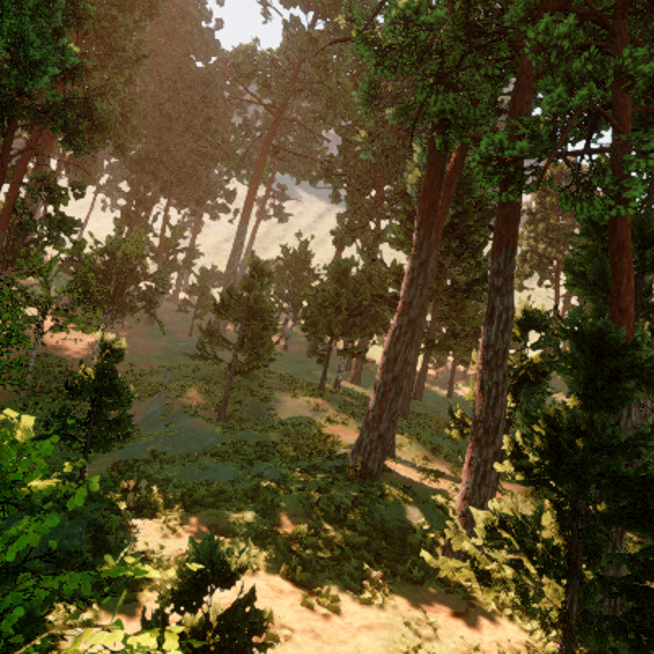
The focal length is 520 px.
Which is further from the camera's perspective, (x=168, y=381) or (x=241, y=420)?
(x=168, y=381)

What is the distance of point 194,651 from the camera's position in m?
5.81

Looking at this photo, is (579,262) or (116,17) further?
(116,17)

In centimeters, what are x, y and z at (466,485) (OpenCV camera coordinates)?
(316, 357, 1318)

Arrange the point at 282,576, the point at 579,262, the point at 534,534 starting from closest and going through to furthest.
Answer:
1. the point at 534,534
2. the point at 282,576
3. the point at 579,262

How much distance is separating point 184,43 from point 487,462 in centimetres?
5237

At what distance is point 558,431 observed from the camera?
7.86 m

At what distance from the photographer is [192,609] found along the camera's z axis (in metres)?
5.38

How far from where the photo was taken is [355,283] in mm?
39159

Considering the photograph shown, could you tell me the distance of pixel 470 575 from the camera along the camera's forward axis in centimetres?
887

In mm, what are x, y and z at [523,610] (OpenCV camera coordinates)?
(3909, 5647, 12026)

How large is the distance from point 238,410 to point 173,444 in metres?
6.75

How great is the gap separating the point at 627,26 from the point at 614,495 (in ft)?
36.0

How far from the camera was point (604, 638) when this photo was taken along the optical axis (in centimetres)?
781

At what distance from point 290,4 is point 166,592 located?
145 ft

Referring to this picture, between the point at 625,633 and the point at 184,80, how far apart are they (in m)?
49.0

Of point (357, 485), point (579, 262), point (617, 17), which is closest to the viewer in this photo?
point (617, 17)

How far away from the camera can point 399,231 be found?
33.7 m

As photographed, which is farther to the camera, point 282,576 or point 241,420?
point 241,420

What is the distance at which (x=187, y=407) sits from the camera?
27.3 meters

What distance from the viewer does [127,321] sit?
4675 centimetres

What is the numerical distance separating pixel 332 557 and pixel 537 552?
5943mm

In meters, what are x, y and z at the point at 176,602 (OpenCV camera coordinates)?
(-1.48, 2.60, 5.36)
